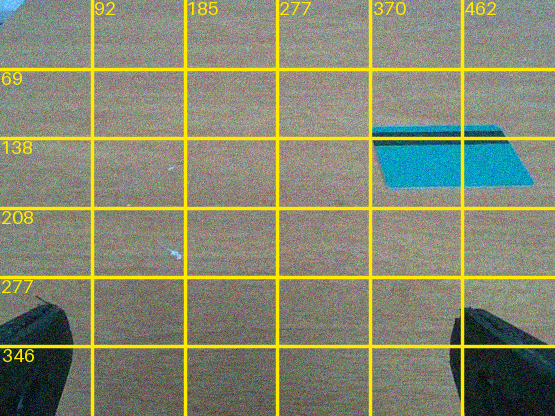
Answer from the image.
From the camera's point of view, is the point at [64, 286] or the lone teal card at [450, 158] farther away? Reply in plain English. Of the lone teal card at [450, 158] and the point at [64, 286], the camera is farther from the lone teal card at [450, 158].
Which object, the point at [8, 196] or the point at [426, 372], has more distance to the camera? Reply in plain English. Measured from the camera, the farther of the point at [8, 196] and the point at [426, 372] is the point at [8, 196].
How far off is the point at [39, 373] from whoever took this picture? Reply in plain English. The distance from the camera to the point at [39, 373] is 8.2 centimetres.
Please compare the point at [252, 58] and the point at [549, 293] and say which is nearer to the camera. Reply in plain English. Of the point at [252, 58] and the point at [549, 293], the lower depth value goes to the point at [549, 293].
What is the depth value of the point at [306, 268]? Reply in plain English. Along the camera's viewing axis, the point at [306, 268] is 20.0 centimetres out.
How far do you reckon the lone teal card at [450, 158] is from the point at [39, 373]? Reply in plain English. The estimated distance from the point at [39, 373] to the lone teal card at [450, 158] is 23.6 centimetres.
